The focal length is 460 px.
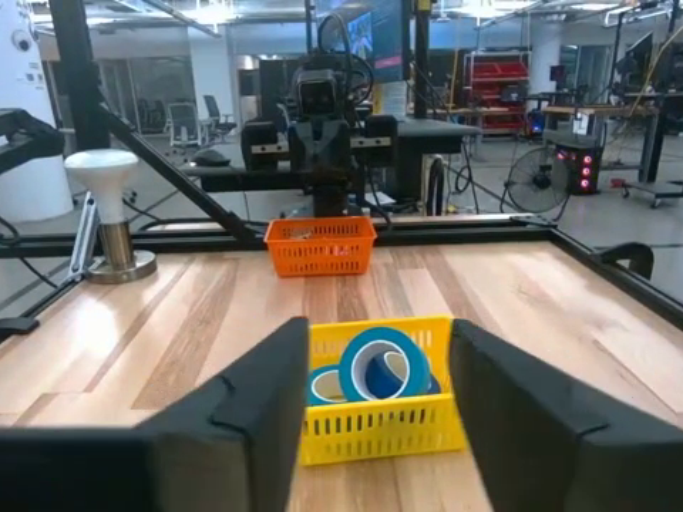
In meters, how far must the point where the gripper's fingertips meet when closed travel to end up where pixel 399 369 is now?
0.26

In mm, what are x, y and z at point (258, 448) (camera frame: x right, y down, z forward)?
(-12, 27, 64)

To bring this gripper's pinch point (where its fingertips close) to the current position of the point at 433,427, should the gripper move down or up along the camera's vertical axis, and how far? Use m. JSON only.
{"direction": "down", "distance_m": 0.097}

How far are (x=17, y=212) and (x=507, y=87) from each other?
4.81m

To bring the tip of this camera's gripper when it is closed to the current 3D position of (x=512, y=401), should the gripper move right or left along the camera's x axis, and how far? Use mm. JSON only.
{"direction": "right", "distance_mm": 18}

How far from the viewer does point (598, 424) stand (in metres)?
0.06

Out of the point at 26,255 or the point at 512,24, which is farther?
the point at 512,24

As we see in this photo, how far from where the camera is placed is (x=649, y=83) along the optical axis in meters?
4.04

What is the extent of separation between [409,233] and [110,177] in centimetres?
45.7

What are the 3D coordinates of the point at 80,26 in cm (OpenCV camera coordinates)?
(-36.6, -32.2, 63.9)

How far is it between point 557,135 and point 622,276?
4.58 m

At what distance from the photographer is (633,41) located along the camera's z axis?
14.378ft

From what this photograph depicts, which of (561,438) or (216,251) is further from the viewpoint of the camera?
(216,251)

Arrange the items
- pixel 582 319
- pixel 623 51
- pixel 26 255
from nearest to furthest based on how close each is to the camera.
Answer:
pixel 582 319 → pixel 26 255 → pixel 623 51

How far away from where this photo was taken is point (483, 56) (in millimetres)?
4600

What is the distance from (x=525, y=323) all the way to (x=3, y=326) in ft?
1.90

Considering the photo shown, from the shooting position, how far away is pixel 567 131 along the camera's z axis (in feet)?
15.39

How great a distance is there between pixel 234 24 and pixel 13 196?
2.57 metres

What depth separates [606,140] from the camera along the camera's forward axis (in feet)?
16.11

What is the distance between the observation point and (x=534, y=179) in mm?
4080

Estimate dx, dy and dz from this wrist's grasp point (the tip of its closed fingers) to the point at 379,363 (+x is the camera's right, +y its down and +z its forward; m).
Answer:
(0.019, 0.061, 0.234)

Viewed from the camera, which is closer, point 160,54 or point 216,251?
point 216,251

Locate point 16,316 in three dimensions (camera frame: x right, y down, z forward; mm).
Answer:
(-397, 74, 554)

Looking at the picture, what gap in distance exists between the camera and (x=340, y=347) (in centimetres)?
39.6

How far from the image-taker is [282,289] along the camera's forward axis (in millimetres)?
606

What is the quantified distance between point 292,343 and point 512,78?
5.21 metres

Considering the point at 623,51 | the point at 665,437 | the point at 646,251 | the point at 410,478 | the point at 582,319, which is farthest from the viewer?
the point at 623,51
